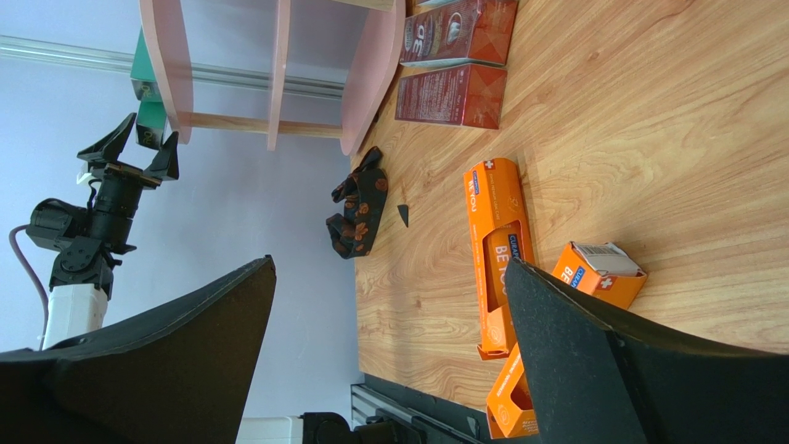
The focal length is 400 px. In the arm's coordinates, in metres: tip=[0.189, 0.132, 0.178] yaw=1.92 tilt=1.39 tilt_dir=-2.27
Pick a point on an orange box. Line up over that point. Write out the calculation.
Orange box: at (510, 411)
Going straight down, the gripper lands at: (699, 266)
Offset right in the image ≈ -0.119 m
Offset up in the image ≈ -0.102 m
Image right, in the arm's axes = (cos(yaw), sin(yaw)) = (cos(1.92), sin(1.92)) = (-0.342, 0.940)
Image up, in the arm's axes = (-sin(yaw), cos(yaw)) = (-0.940, -0.342)
Move = offset right * image right + offset up * image up = -0.119 * (-0.342, 0.940) + (-0.102) * (-0.940, -0.342) = (0.137, -0.077) m
Goal = tip + move = (0.189, 0.132) + (0.137, -0.077) = (0.326, 0.055) m
Length of the move = sqrt(0.137^2 + (-0.077)^2) = 0.157 m
Already lined up (within 0.02 m)? 0.157 >= 0.02, so no
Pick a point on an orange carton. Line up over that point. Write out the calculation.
Orange carton: at (491, 180)
Going straight down, the gripper lands at: (699, 266)
Offset right in the image ≈ -0.138 m
Offset up in the image ≈ 0.076 m
Image right, in the arm's axes = (cos(yaw), sin(yaw)) = (cos(1.92), sin(1.92)) = (-0.342, 0.940)
Image up, in the arm's axes = (-sin(yaw), cos(yaw)) = (-0.940, -0.342)
Move = offset right * image right + offset up * image up = -0.138 * (-0.342, 0.940) + 0.076 * (-0.940, -0.342) = (-0.024, -0.156) m
Goal = tip + move = (0.189, 0.132) + (-0.024, -0.156) = (0.165, -0.024) m
Length of the move = sqrt((-0.024)^2 + (-0.156)^2) = 0.158 m
Already lined up (within 0.02 m)? 0.158 >= 0.02, so no
